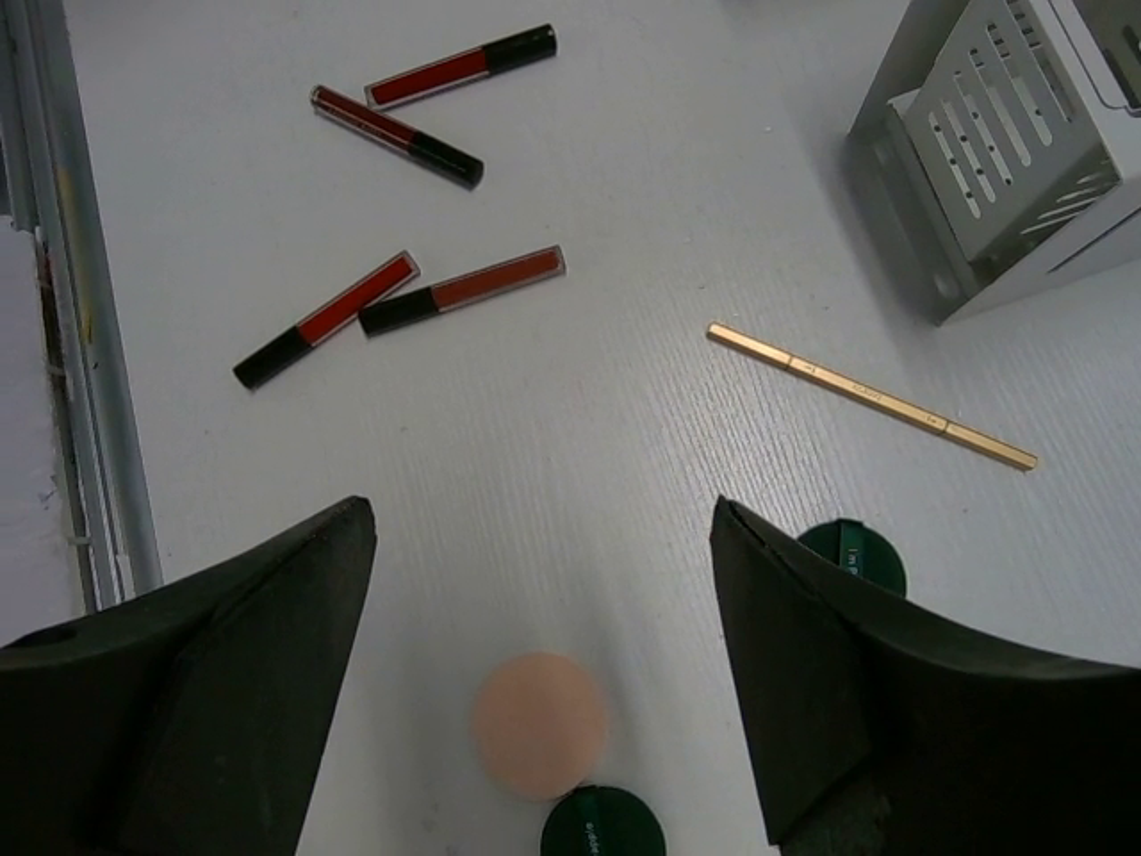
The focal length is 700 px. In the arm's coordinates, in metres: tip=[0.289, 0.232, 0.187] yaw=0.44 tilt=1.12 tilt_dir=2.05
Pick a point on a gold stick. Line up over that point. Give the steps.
Gold stick: pixel (869, 396)
Spot straight below the gripper: (588, 561)
Offset right in the image ≈ 0.128 m
Offset up in the image ≈ 0.072 m
Image right, in the arm's axes = (cos(yaw), sin(yaw)) = (cos(0.44), sin(0.44)) = (0.905, 0.426)
Image up, in the arm's axes = (-sin(yaw), cos(yaw)) = (-0.426, 0.905)
Move = offset right * image right + offset up * image up = 0.128 * (0.905, 0.426) + 0.072 * (-0.426, 0.905) = (0.085, 0.120) m
Target = tip + move = (0.289, 0.232) + (0.085, 0.120) = (0.374, 0.352) m
Length of the move = sqrt(0.085^2 + 0.120^2) = 0.147 m
Lined up before moving (within 0.02 m)? 0.147 >= 0.02, so no
